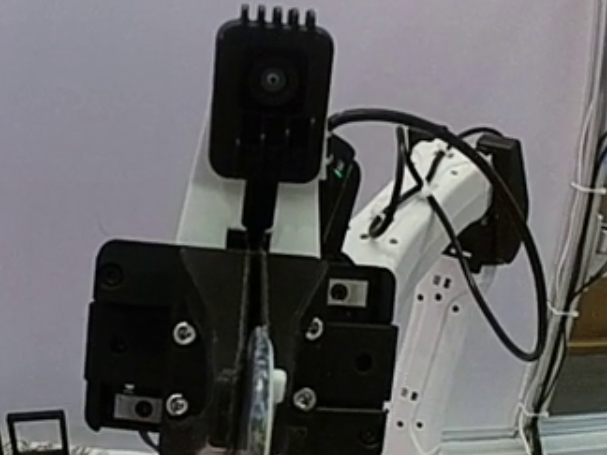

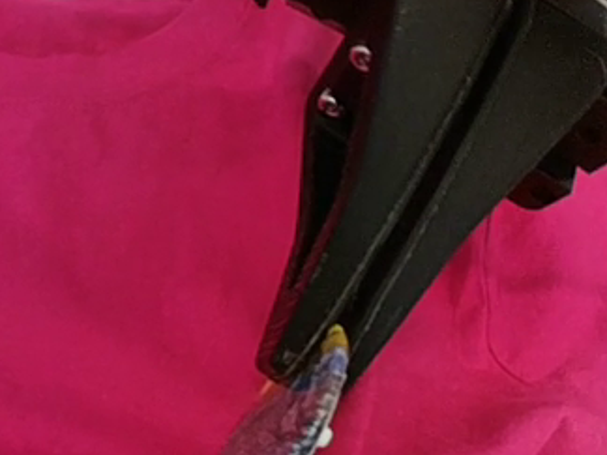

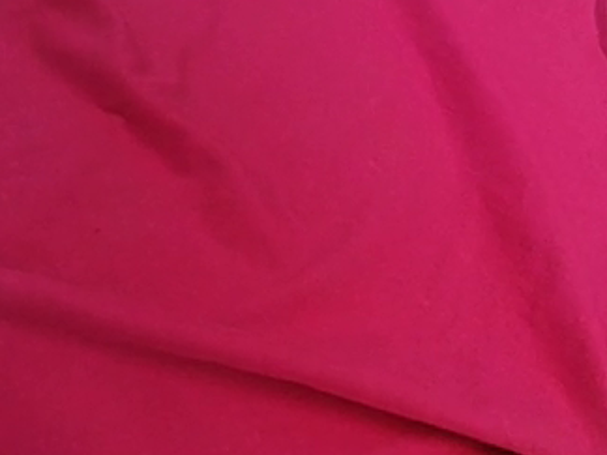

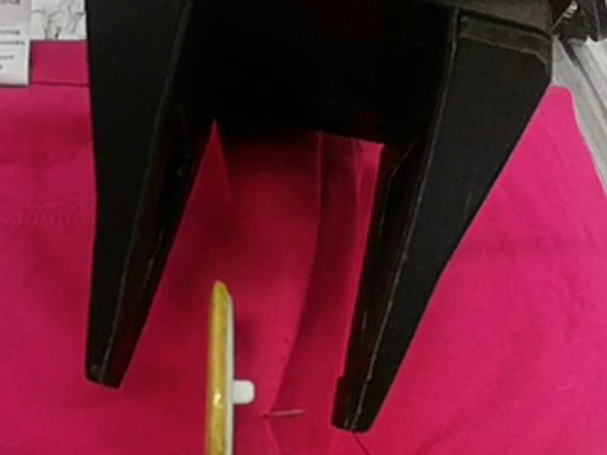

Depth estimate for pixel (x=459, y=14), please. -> About 11.4 cm.
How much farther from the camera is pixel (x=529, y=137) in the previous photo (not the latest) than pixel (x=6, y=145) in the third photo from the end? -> 9.0 cm.
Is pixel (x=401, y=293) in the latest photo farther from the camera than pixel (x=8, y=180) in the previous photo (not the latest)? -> No.
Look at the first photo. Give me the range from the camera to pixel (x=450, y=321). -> About 54.1 cm.
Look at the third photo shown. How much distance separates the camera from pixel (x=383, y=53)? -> About 26.8 cm.
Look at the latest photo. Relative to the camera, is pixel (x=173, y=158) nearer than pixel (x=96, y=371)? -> No.
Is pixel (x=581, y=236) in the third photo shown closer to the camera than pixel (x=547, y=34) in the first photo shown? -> Yes.
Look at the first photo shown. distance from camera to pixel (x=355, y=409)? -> About 20.1 cm.
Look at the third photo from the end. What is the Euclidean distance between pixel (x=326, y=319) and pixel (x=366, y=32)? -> About 5.7 cm.
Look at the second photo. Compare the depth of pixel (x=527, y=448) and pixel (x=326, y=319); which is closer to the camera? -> Pixel (x=326, y=319).
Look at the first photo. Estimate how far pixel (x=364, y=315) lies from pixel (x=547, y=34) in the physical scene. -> About 58.9 cm.
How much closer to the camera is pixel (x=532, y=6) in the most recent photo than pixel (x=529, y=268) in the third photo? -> 12.2 cm.
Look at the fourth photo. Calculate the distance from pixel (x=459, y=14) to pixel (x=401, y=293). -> About 5.3 cm.
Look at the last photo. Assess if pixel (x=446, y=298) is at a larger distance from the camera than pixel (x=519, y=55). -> Yes.
